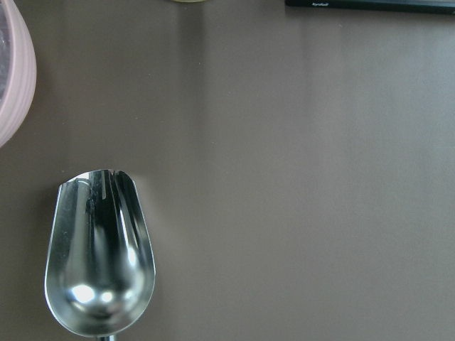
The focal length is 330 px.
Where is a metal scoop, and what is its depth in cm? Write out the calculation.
Position in the image: (100, 266)
Opposite edges: (49, 248), (153, 261)
Size in the image = sqrt((153 - 49)^2 + (261 - 248)^2) = 105 px
Real size ≈ 9.6 cm
Distance from the camera = focal length * real size / size in the image = 330 * 9.6 / 105 = 30.2 cm
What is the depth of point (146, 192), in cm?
32.8
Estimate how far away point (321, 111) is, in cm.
33.3
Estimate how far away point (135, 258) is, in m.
0.31
